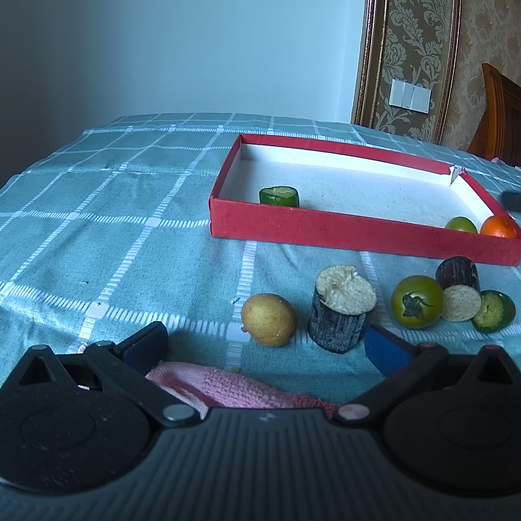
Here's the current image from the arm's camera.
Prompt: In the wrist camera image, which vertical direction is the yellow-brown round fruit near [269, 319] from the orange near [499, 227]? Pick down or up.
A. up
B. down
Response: B

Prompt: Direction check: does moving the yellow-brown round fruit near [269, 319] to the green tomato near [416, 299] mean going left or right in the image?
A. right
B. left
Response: A

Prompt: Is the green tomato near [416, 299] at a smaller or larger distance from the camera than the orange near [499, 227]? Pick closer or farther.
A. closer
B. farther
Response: A

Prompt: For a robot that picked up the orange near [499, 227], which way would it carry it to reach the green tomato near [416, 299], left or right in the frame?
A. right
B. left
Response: B

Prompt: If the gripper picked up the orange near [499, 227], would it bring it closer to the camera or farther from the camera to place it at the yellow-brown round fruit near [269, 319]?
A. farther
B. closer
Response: B

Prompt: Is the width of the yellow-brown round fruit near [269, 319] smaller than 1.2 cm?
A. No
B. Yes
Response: A

